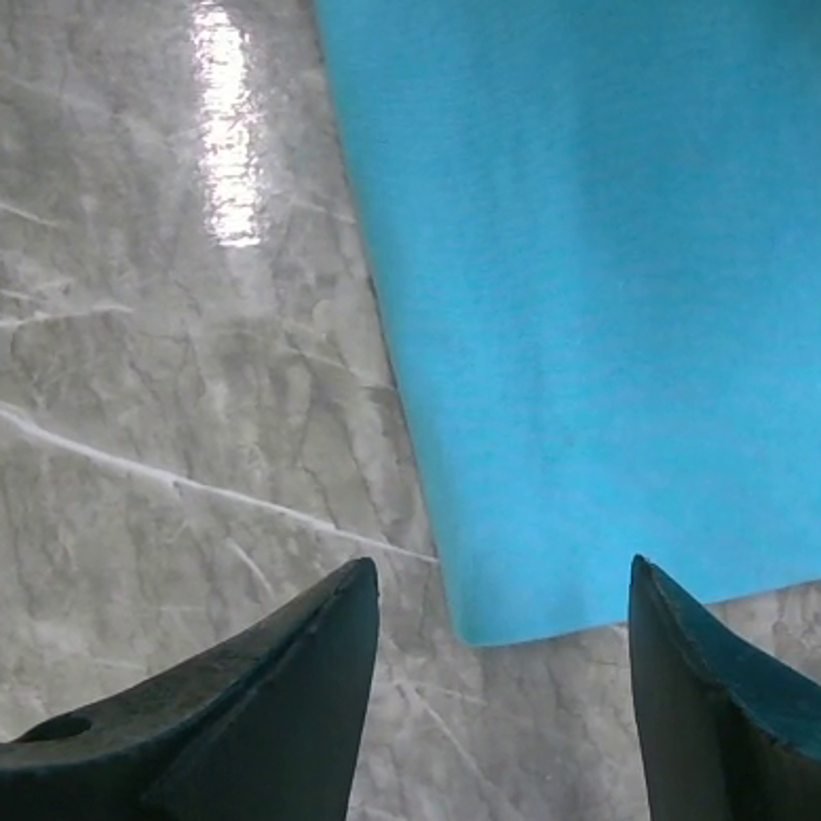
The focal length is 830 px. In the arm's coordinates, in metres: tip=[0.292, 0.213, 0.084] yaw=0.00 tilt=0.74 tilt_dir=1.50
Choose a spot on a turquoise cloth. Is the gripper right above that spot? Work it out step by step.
Turquoise cloth: pixel (781, 283)
Where the gripper would land: (495, 517)
Error right in the image ≈ 0.072 m
Error up in the image ≈ 0.059 m
Image right, in the arm's axes = (cos(yaw), sin(yaw)) = (cos(0.00), sin(0.00)) = (1.000, 0.000)
Image up, in the arm's axes = (-sin(yaw), cos(yaw)) = (0.000, 1.000)
Move = error right × image right + error up × image up = 0.072 × (1.000, 0.000) + 0.059 × (0.000, 1.000) = (0.072, 0.059) m
Target = tip + move = (0.292, 0.213) + (0.072, 0.059) = (0.364, 0.272) m
Length of the move = √(0.072² + 0.059²) = 0.093 m
Lined up (within 0.02 m)? 0.093 ≥ 0.02, so no
